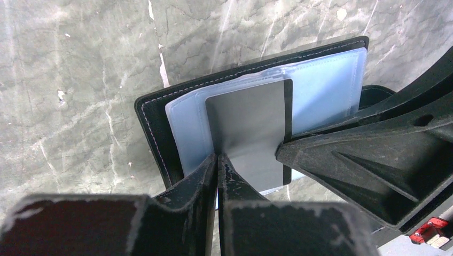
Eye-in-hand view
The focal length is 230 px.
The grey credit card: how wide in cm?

about 5.3 centimeters

